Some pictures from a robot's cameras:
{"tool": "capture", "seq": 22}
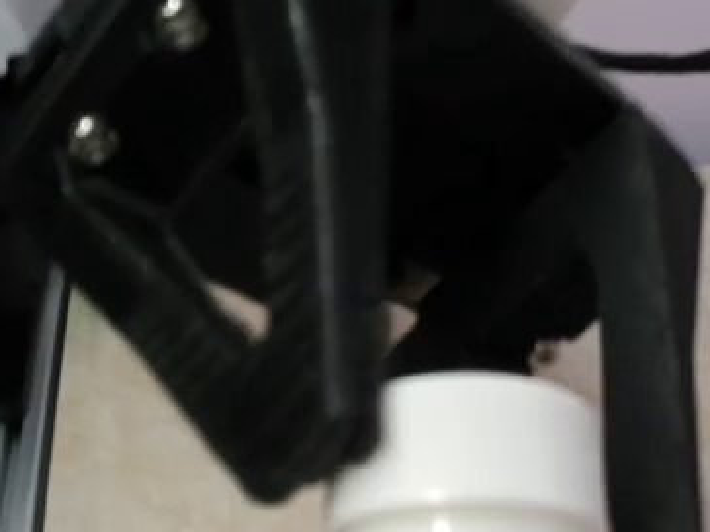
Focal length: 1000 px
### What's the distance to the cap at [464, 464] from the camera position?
8.6cm.

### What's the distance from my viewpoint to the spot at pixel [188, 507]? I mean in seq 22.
44.1cm.

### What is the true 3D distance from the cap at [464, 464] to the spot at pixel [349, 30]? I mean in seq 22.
5.3cm.

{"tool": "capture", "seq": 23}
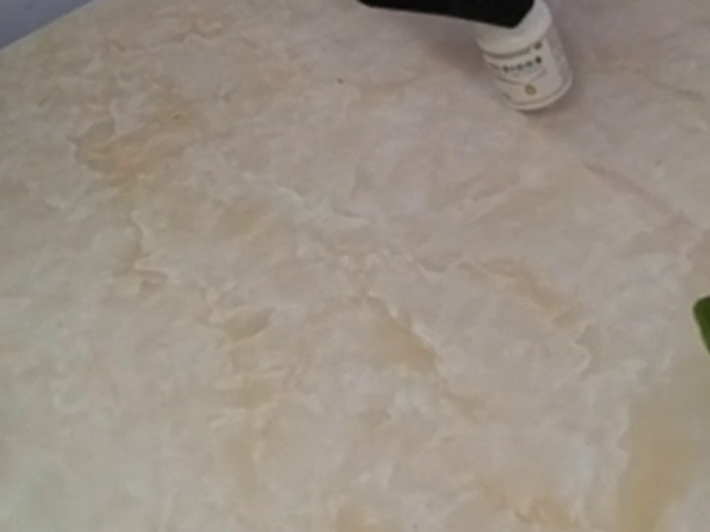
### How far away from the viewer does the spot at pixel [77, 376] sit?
40.7cm.

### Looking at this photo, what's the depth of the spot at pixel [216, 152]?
49.9cm.

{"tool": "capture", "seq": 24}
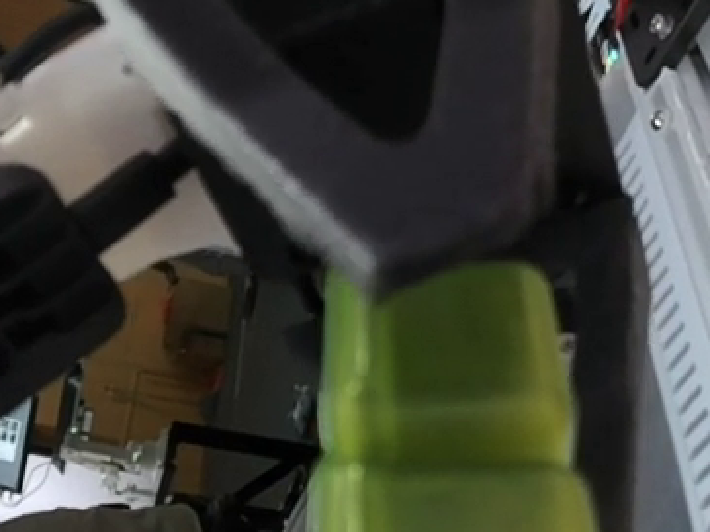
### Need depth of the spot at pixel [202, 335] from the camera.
591.5cm.

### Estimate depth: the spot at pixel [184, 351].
592.1cm.

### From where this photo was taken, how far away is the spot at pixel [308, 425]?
376.9cm.

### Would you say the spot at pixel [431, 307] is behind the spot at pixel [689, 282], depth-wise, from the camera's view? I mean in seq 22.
Yes.

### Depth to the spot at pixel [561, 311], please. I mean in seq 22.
16.6cm.

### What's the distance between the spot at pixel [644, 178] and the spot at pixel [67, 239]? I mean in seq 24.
34.9cm.

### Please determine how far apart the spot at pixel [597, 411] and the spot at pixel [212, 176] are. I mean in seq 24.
7.2cm.

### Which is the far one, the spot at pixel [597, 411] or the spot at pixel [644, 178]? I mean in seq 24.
The spot at pixel [644, 178].

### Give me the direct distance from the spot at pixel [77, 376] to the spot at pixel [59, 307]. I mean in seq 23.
4.8cm.

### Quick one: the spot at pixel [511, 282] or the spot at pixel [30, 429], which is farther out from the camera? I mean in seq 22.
The spot at pixel [30, 429].

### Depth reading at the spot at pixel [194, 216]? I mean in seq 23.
46.4cm.

